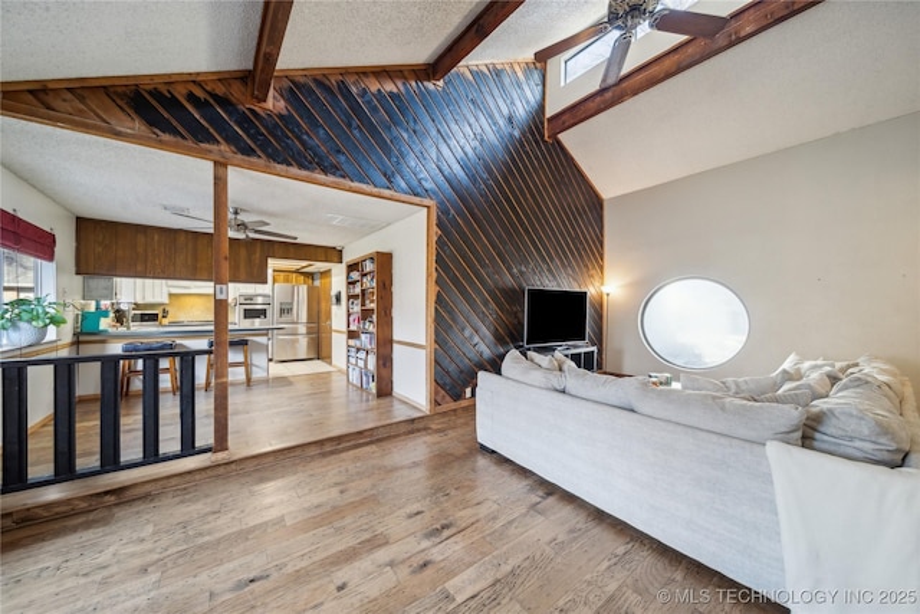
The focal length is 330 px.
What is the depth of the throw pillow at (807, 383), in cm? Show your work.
Edges: (778, 392), (827, 371)
True span ≈ 31.4 cm
Span in pixels = √((827 − 778)² + (392 − 371)²) = 53 px
Depth = focal length × true span ÷ span in pixels = 330 × 31.4 ÷ 53 = 195.5 cm
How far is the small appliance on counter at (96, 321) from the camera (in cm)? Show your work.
Edges: (79, 321), (108, 321)
True span ≈ 36.0 cm
Span in pixels = 108 − 79 = 29 px
Depth = focal length × true span ÷ span in pixels = 330 × 36.0 ÷ 29 = 409.7 cm
